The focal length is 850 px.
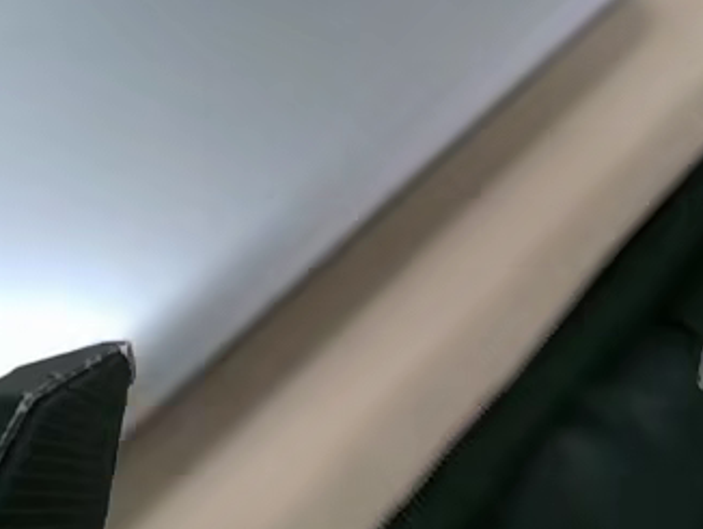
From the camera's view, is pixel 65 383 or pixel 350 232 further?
pixel 350 232

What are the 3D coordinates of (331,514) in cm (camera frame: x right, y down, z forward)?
(-0.4, 5.3, 17.5)

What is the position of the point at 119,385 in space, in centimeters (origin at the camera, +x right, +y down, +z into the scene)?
(-2.6, 1.4, 9.6)

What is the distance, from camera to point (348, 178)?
191 millimetres

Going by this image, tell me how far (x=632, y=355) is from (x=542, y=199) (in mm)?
54

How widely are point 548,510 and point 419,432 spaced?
0.04 meters

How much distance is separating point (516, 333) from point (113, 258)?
95mm

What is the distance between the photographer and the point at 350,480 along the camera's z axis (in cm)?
17.9

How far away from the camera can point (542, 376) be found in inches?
6.96

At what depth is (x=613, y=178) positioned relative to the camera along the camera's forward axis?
225mm

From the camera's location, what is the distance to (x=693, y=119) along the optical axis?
238mm

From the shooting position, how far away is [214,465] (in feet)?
0.57

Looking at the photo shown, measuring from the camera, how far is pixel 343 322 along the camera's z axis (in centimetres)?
19.3

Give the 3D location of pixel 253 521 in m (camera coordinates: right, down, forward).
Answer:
(-0.020, 0.053, 0.172)

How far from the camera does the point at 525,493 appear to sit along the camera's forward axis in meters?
0.16

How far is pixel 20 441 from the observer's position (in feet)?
0.23

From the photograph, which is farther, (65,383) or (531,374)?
(531,374)

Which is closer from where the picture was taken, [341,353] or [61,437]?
[61,437]

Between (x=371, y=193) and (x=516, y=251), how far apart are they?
43 millimetres

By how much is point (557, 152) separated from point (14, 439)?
0.18 m

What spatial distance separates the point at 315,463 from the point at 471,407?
0.04 m
